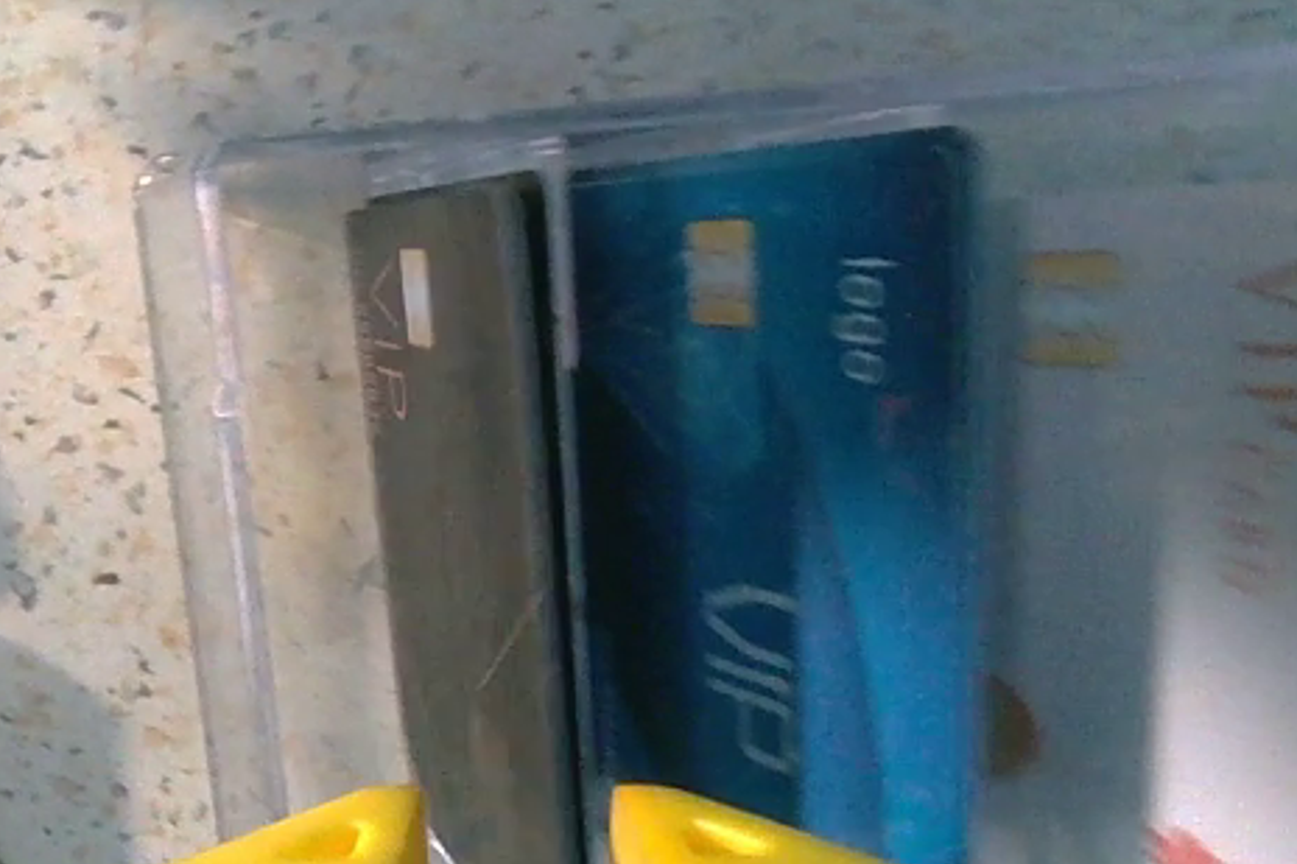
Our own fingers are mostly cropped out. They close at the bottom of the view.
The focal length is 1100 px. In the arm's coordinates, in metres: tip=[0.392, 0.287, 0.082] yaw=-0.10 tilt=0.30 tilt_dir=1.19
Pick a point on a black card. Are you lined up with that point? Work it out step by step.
Black card: pixel (471, 591)
Going straight down, the gripper lands at: (502, 745)
Offset right in the image ~ -0.002 m
Offset up in the image ~ 0.013 m
Image right, in the arm's axes = (cos(yaw), sin(yaw)) = (cos(-0.10), sin(-0.10)) = (0.995, -0.100)
Image up, in the arm's axes = (-sin(yaw), cos(yaw)) = (0.100, 0.995)
Move = offset right * image right + offset up * image up = -0.002 * (0.995, -0.100) + 0.013 * (0.100, 0.995) = (-0.001, 0.013) m
Target = tip + move = (0.392, 0.287) + (-0.001, 0.013) = (0.391, 0.300) m
Distance to move = sqrt((-0.001)**2 + 0.013**2) = 0.013 m
Lined up (within 0.02 m)? 0.013 < 0.02, so yes
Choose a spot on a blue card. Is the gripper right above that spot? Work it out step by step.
Blue card: pixel (781, 507)
Going straight down, the gripper lands at: (502, 745)
Offset right in the image ~ 0.028 m
Offset up in the image ~ 0.024 m
Image right, in the arm's axes = (cos(yaw), sin(yaw)) = (cos(-0.10), sin(-0.10)) = (0.995, -0.100)
Image up, in the arm's axes = (-sin(yaw), cos(yaw)) = (0.100, 0.995)
Move = offset right * image right + offset up * image up = 0.028 * (0.995, -0.100) + 0.024 * (0.100, 0.995) = (0.030, 0.021) m
Target = tip + move = (0.392, 0.287) + (0.030, 0.021) = (0.422, 0.308) m
Distance to move = sqrt(0.030**2 + 0.021**2) = 0.037 m
Lined up (within 0.02 m)? 0.037 >= 0.02, so no
